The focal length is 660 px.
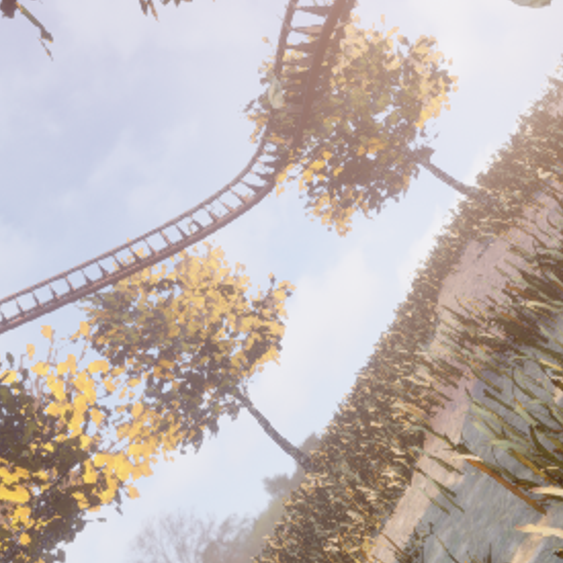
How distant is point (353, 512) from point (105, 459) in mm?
9059

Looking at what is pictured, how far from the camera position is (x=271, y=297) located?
34154mm

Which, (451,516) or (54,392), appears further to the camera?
(54,392)

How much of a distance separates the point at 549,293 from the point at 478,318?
248 inches

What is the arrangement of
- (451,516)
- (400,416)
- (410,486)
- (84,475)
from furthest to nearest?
1. (84,475)
2. (400,416)
3. (410,486)
4. (451,516)

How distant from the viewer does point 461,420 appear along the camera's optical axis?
54.2 feet

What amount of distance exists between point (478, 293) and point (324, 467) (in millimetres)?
11155

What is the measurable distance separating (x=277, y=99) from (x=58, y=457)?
19197 millimetres

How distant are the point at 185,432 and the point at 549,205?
66.3 ft

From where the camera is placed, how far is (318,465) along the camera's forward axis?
31506 millimetres

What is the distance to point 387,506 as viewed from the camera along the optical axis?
731 inches

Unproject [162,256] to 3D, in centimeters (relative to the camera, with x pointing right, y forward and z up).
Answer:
(-608, 3246, 142)

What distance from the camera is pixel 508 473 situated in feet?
34.4

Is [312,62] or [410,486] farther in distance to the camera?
[312,62]

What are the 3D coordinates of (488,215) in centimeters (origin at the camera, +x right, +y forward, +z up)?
(784, 2698, 287)

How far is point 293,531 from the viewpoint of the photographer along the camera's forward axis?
27474mm

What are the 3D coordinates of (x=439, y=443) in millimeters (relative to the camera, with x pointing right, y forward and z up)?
(3548, 17337, -3583)

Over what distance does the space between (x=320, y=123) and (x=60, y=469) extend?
15.6 metres

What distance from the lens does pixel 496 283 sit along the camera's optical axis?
21.6m

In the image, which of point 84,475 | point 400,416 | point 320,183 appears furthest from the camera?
point 320,183

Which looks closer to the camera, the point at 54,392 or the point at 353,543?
the point at 353,543

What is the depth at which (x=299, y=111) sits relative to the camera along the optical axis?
85.7ft

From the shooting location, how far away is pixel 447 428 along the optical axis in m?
17.4
